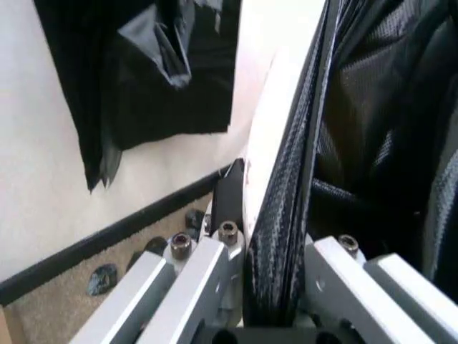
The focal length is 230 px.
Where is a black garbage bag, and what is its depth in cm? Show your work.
Pixel: (124, 100)
Endpoints: (64, 94), (232, 94)
Size in pixels = 232 - 64 = 168 px
Actual size ~ 27.6 cm
Depth = focal length * actual size / size in pixels = 230 * 27.6 / 168 = 37.8 cm
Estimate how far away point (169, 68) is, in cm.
28.3
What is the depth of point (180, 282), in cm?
7.0
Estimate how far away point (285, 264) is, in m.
0.084
